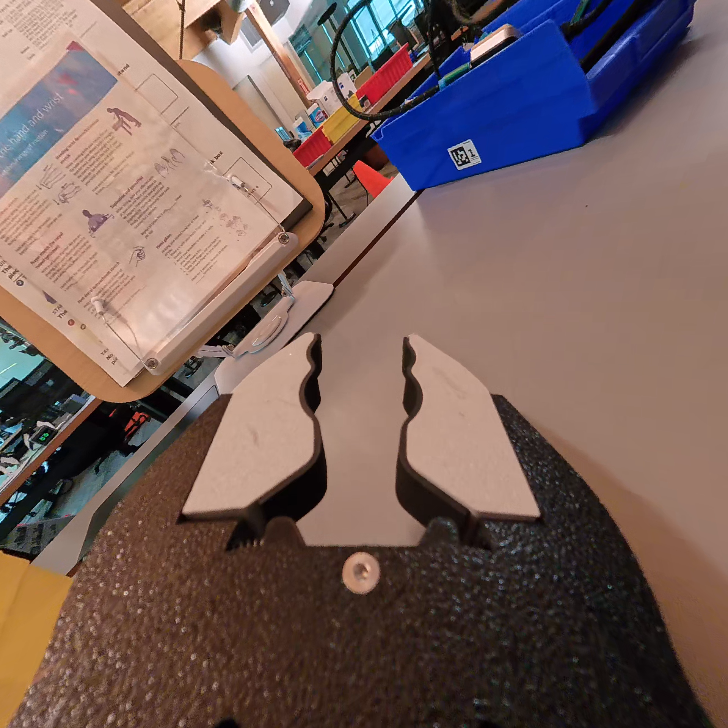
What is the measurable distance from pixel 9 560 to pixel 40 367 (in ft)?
8.708

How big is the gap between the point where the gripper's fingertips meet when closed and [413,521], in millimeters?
100

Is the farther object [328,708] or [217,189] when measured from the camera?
[217,189]

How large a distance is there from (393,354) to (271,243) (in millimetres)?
184

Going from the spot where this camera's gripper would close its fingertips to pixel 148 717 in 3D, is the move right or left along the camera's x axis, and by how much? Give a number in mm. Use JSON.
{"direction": "left", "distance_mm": 25}

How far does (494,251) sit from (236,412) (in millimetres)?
261

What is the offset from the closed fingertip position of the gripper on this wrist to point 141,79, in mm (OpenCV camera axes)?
(-235, -290, 180)

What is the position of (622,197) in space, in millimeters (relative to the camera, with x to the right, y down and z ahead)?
(183, -118, 216)

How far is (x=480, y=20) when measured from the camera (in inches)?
94.55

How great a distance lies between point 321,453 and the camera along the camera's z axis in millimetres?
76

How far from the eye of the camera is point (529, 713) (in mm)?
37

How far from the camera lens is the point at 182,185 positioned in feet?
1.082

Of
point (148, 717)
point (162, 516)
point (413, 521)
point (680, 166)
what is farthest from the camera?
point (680, 166)

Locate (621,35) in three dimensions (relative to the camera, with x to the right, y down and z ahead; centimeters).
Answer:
(22.5, -28.8, 26.7)

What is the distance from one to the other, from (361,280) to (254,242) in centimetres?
13.7

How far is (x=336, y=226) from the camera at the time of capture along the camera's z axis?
3747mm

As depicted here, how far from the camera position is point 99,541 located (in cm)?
5.7

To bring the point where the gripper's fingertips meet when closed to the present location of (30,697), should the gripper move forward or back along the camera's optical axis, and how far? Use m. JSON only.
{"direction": "back", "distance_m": 0.103}

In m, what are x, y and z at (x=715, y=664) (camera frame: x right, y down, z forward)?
(0.098, 0.084, 0.085)

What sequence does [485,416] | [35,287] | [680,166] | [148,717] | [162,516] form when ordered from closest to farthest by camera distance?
1. [148,717]
2. [162,516]
3. [485,416]
4. [680,166]
5. [35,287]

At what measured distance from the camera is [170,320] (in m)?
0.319

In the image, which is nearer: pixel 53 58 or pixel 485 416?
pixel 485 416

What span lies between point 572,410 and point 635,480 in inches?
1.48

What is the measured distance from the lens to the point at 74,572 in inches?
14.70

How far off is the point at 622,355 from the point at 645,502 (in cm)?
7.0

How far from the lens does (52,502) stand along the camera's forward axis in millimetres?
3468

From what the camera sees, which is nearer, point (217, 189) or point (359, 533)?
point (359, 533)
